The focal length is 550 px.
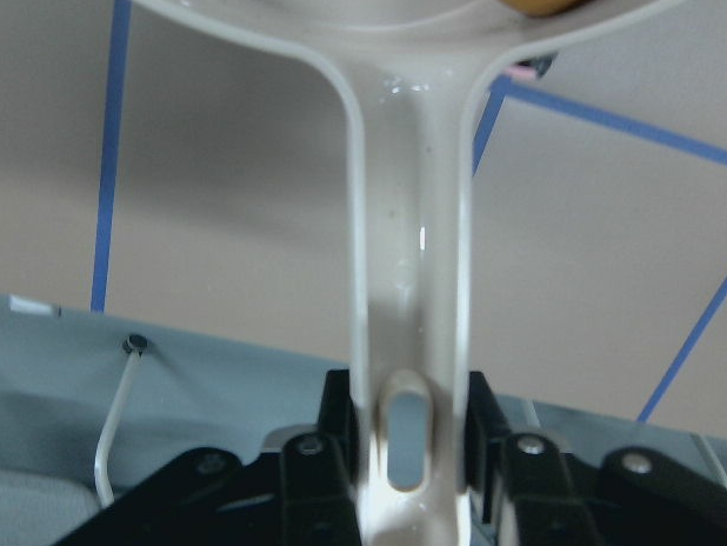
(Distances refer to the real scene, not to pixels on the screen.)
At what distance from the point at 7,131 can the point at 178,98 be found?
112mm

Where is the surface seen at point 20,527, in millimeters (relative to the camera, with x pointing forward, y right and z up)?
(1056, -656, -488)

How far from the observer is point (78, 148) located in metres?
0.360

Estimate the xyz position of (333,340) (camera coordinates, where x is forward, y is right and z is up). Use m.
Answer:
(0.436, -0.024, -0.053)

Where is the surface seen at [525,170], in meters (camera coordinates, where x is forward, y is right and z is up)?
(0.386, 0.114, 0.073)

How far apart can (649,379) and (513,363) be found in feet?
0.416

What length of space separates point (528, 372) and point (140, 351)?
111.2 centimetres

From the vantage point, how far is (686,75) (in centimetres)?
36.5

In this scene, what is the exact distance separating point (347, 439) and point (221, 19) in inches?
4.20

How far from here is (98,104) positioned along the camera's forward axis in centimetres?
34.8

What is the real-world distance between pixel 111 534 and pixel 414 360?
0.084 m

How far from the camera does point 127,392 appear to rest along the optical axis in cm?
125.5

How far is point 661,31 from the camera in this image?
13.85 inches

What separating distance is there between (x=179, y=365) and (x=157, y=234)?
108.3 centimetres

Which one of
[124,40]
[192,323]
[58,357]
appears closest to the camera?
[124,40]

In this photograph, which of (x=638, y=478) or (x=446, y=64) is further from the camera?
(x=446, y=64)

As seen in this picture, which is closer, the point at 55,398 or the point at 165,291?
the point at 165,291

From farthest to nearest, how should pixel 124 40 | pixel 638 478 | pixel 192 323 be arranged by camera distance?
1. pixel 192 323
2. pixel 124 40
3. pixel 638 478

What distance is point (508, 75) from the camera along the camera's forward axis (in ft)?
1.170

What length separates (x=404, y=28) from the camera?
6.54 inches

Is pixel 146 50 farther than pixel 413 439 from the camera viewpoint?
Yes

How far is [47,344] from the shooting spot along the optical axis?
1.348 metres

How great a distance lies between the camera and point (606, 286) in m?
0.432
